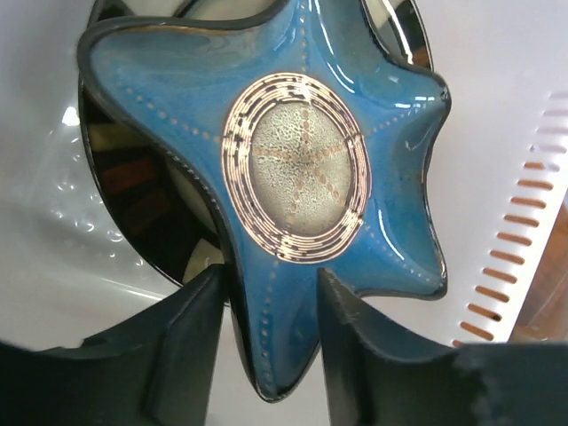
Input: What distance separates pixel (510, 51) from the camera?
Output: 23 centimetres
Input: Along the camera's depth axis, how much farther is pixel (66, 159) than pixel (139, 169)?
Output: 3 centimetres
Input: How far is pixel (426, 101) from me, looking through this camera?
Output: 21 centimetres
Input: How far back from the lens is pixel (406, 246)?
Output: 19 centimetres
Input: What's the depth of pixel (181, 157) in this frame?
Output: 12 centimetres
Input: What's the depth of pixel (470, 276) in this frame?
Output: 21 centimetres
